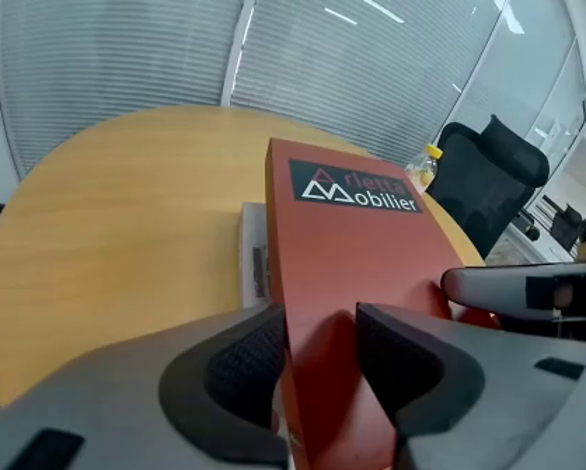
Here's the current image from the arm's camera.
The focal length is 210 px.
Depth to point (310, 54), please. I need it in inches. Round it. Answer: 23 in
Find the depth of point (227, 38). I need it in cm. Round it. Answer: 52 cm
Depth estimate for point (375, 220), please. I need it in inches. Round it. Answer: 6 in
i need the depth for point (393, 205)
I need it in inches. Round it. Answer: 6 in
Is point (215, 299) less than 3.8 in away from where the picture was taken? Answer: nope
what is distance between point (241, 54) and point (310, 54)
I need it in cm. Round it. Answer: 24 cm
